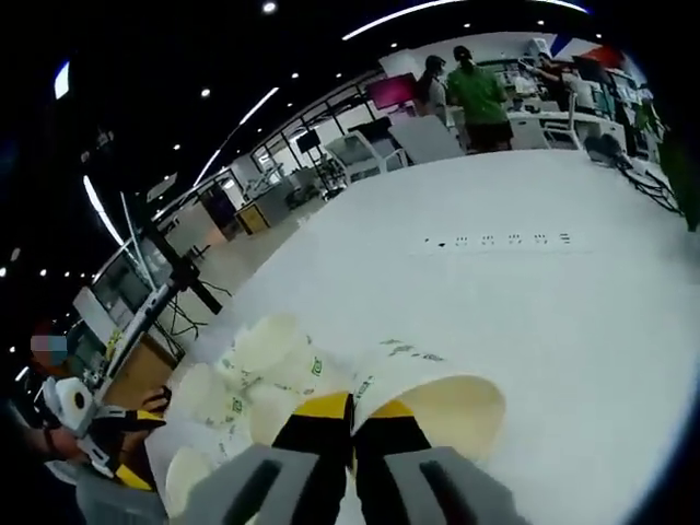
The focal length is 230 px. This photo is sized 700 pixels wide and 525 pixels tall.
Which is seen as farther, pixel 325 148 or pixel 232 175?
pixel 232 175

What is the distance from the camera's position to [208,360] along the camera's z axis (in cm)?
37.6

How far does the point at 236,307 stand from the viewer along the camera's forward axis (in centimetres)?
50.2

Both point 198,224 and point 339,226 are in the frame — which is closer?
point 339,226

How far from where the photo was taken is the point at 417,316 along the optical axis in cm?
25.8

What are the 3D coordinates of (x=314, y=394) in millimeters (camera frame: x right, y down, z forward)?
(-40, 121, 213)

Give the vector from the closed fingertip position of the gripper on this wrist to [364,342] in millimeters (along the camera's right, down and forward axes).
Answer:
(3, 22, 134)

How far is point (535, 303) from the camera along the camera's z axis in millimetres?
187

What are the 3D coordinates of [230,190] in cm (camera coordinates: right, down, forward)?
(-314.1, -222.9, 495.8)

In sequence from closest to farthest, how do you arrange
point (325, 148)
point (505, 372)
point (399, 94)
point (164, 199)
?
point (505, 372), point (325, 148), point (399, 94), point (164, 199)

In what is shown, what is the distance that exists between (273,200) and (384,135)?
2.48 metres

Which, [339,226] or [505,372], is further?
[339,226]

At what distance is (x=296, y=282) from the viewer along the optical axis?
45.8 cm

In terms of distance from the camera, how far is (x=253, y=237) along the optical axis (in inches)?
174.89

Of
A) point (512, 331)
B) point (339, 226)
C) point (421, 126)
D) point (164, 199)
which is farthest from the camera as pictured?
point (164, 199)

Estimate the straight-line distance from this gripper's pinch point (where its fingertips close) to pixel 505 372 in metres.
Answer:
0.13

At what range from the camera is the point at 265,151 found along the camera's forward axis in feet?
15.97

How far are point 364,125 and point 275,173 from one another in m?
2.17

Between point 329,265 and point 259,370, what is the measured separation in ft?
0.97

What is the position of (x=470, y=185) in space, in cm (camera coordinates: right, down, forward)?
(29.1, -22.7, 47.5)

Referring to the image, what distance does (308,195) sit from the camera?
15.617ft

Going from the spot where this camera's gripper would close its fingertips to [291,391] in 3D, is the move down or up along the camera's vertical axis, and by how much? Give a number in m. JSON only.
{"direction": "down", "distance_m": 0.058}

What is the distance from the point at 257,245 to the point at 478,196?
3.90 metres

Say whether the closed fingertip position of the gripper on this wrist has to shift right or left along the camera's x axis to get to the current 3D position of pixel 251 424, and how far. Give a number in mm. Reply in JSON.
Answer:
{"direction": "left", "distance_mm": 97}

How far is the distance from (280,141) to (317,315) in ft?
18.75

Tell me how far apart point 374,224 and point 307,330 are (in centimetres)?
30.0

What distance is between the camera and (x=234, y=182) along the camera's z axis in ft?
16.27
